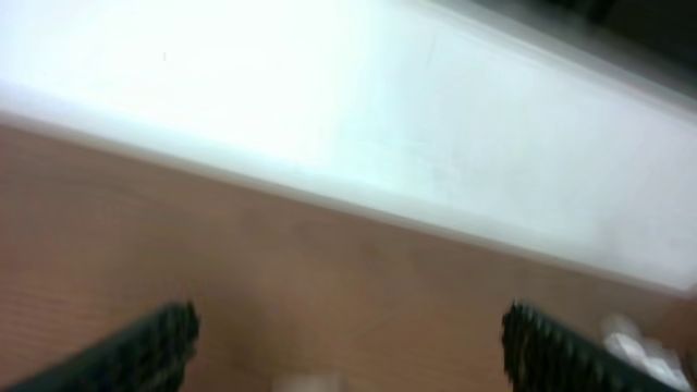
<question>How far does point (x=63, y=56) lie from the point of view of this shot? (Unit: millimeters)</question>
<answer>412</answer>
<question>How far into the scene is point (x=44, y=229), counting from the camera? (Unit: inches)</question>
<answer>15</answer>
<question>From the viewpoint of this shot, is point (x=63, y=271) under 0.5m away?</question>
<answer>yes</answer>
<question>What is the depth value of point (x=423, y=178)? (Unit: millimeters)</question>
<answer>570</answer>
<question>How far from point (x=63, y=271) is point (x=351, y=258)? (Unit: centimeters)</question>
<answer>32</answer>
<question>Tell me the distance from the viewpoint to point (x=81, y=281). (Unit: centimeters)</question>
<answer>35</answer>
